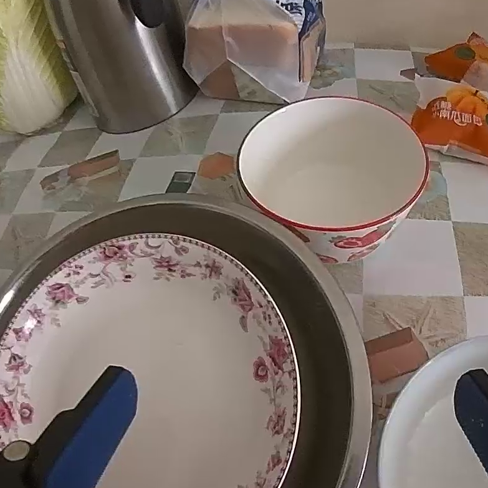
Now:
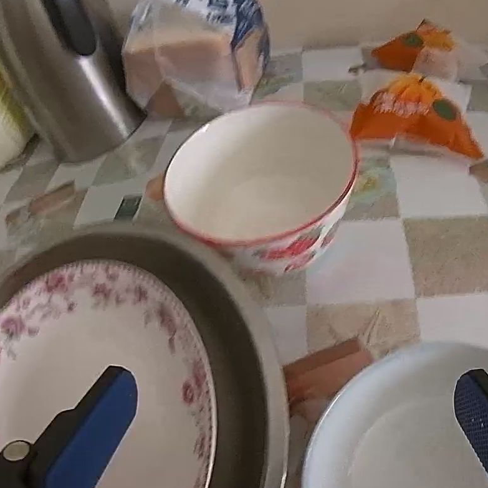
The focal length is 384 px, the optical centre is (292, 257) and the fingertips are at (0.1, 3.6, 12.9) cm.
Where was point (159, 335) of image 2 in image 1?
[230, 312]
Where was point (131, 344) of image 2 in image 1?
[194, 320]
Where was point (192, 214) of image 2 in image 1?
[266, 195]
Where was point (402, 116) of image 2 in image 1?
[458, 125]
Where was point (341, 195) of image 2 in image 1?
[415, 194]
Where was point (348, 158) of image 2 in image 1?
[421, 160]
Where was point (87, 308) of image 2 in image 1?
[147, 280]
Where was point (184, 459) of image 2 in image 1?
[249, 437]
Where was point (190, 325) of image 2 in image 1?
[269, 303]
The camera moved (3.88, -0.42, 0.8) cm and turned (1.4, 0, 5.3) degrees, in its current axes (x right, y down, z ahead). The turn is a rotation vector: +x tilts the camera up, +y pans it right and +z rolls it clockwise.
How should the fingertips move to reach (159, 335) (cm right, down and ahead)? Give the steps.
Match in image 1: (230, 312)
Lens distortion: too large to triangulate
Depth by eye ≈ 18.6 cm
Right of the camera ≈ -6.8 cm
Down from the camera ≈ 4.0 cm
Offset = (right, down, depth) − fingertips = (-6.8, 4.0, 18.6) − (0.1, 3.6, 12.9) = (-6.9, 0.4, 5.7) cm
If I closed now, would that point be between the fingertips? no
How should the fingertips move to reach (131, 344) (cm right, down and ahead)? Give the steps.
Match in image 1: (194, 320)
Lens distortion: too large to triangulate
Depth by eye ≈ 19.4 cm
Right of the camera ≈ -8.9 cm
Down from the camera ≈ 4.8 cm
Offset = (right, down, depth) − fingertips = (-8.9, 4.8, 19.4) − (0.1, 3.6, 12.9) = (-9.0, 1.2, 6.5) cm
If I closed now, would that point be between the fingertips? no
